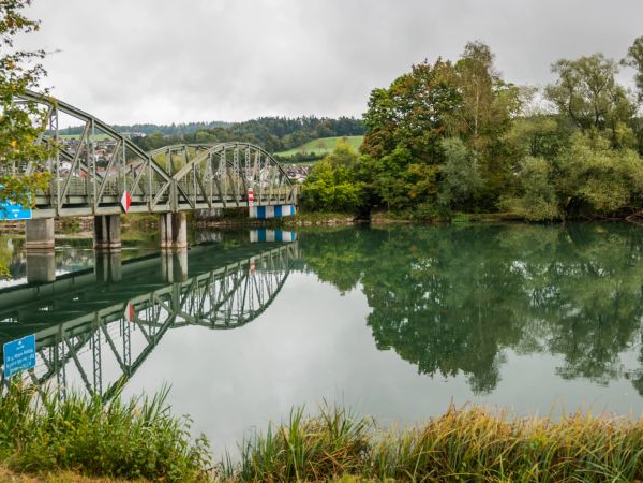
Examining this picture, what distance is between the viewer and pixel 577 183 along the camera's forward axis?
199ft

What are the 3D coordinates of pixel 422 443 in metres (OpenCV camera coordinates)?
(1.20, 2.40, 8.07)

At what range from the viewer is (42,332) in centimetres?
1873

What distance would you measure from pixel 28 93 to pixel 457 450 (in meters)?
6.96

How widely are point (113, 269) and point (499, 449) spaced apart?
95.8ft

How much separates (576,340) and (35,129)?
566 inches

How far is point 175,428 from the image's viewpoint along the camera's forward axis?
8416mm

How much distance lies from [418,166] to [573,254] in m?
30.3

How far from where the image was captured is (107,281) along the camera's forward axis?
29920 mm

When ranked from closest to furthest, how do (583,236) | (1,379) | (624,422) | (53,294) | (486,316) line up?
(624,422) → (1,379) → (486,316) → (53,294) → (583,236)

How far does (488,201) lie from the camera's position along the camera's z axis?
68.9 metres

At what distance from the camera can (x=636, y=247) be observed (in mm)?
41106

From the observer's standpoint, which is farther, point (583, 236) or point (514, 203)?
point (514, 203)

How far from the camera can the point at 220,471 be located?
335 inches

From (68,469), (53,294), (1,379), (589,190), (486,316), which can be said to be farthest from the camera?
(589,190)

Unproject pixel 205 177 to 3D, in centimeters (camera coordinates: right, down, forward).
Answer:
(-899, -492, 5161)

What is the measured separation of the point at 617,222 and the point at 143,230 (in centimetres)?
4691

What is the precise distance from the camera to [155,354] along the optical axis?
16421mm

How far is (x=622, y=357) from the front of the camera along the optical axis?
1566 cm

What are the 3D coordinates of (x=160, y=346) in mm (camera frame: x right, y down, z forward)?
(-4234, 2741, 17478)

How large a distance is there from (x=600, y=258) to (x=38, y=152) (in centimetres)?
3267

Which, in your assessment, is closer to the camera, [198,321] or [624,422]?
[624,422]
